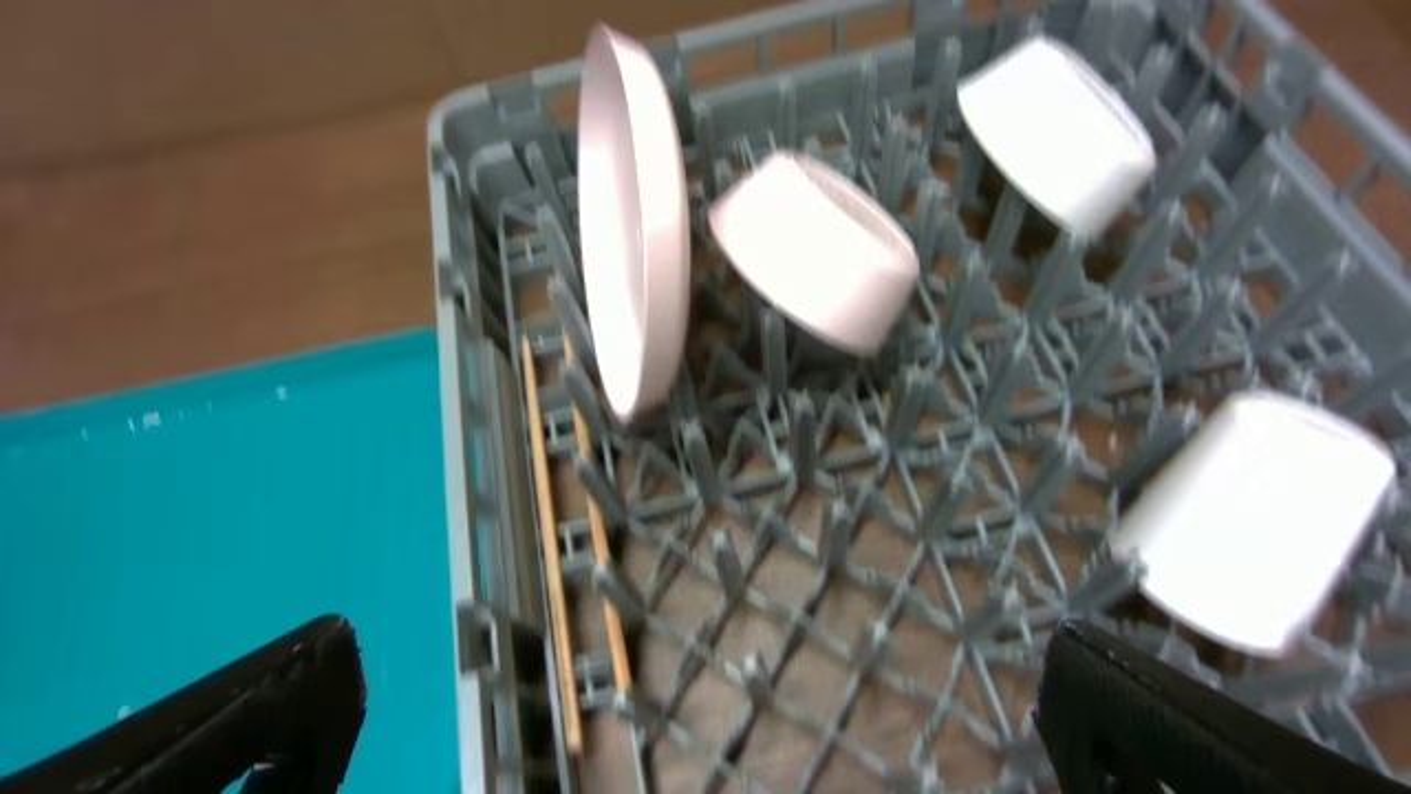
the white bowl seen at x=816, y=243 width (real)	10 centimetres
shallower of the wooden chopstick seen at x=532, y=376 and the dish rack seen at x=752, y=687	the dish rack
